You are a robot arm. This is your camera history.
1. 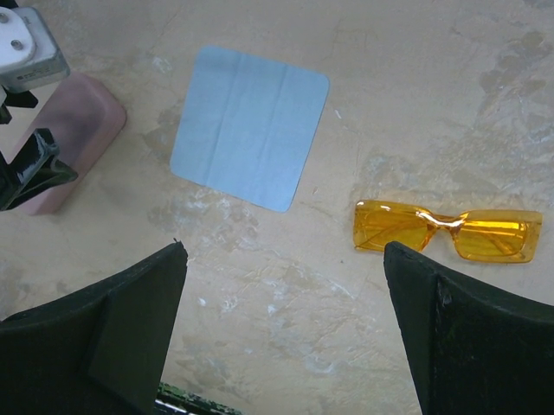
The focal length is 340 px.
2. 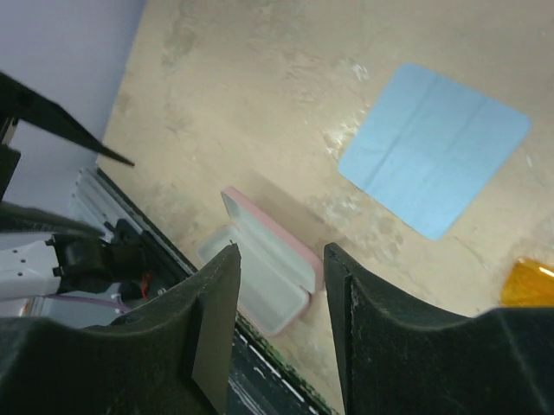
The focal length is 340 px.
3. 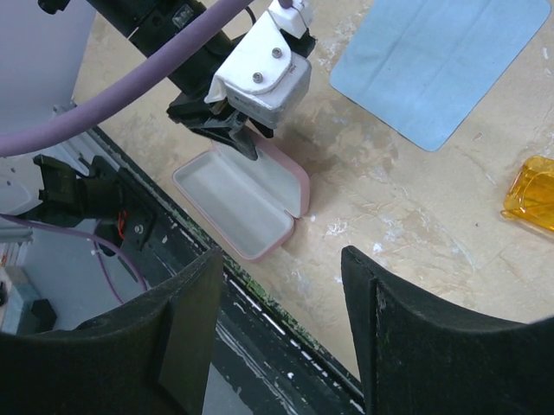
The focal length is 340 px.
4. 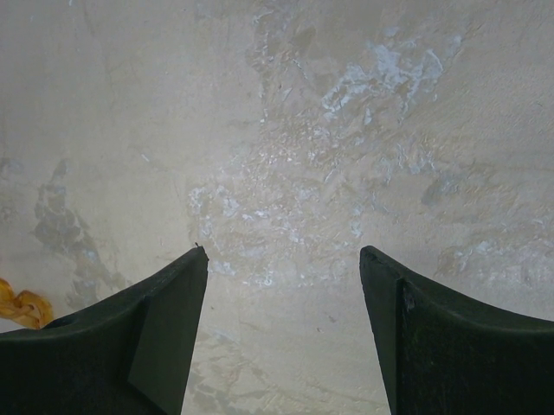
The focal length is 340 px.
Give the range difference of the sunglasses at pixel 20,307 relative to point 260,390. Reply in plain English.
The extra depth of the sunglasses at pixel 20,307 over point 260,390 is 129 mm.
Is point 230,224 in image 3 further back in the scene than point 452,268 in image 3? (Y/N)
Y.
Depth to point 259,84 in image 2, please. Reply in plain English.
From where the picture was taken, point 259,84 in image 2 is about 465 mm away.
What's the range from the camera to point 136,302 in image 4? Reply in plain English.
Measured from the camera, point 136,302 in image 4 is 88 mm away.
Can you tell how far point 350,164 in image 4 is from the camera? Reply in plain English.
The camera is separated from point 350,164 in image 4 by 211 mm.
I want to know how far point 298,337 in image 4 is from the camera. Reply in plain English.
Measured from the camera, point 298,337 in image 4 is 261 mm away.
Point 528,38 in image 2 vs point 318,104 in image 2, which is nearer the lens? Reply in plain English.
Of point 528,38 in image 2 and point 318,104 in image 2, nearest the camera position is point 528,38 in image 2.
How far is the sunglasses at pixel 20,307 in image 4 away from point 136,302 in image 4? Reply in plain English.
Straight-line distance, the sunglasses at pixel 20,307 in image 4 to point 136,302 in image 4: 453 mm.
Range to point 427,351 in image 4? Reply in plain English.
The depth of point 427,351 in image 4 is 80 mm.
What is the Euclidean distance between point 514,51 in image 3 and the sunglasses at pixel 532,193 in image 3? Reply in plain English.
The vector from point 514,51 in image 3 to the sunglasses at pixel 532,193 in image 3 has a length of 114 mm.
